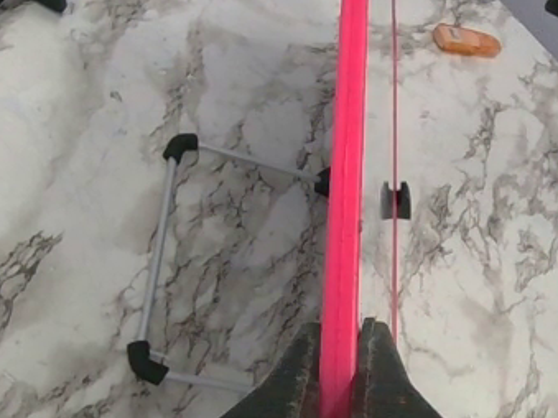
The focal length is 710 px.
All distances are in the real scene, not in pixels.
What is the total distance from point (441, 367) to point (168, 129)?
23.4 cm

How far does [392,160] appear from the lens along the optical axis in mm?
541

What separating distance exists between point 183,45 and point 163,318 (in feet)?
0.645

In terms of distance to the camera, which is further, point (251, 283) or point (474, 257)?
point (474, 257)

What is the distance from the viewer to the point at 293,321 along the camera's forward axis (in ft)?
1.403

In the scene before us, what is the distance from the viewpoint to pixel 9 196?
383 mm

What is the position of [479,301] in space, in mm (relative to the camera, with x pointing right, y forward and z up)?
(150, 514, -69)

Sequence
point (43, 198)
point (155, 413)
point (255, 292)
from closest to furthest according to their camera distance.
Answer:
point (155, 413) < point (43, 198) < point (255, 292)

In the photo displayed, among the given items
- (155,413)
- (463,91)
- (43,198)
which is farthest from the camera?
(463,91)

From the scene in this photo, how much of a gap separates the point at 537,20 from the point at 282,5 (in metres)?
0.351

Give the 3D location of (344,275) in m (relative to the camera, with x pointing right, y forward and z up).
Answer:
(0.011, 0.119, -0.011)

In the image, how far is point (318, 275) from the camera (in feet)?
1.488

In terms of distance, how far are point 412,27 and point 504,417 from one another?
13.92 inches

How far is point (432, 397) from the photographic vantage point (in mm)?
448

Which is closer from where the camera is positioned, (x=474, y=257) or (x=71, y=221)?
(x=71, y=221)

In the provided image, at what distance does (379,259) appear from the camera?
1.593 ft

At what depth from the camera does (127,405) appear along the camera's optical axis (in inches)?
14.09

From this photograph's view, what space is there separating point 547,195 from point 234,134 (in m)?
0.309

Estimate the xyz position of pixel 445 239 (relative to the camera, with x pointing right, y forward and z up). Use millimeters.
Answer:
(126, 527, -23)

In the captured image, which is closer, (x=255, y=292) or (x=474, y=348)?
(x=255, y=292)

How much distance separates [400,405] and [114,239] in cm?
32.2

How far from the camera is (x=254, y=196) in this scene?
459 mm

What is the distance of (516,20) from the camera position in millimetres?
746
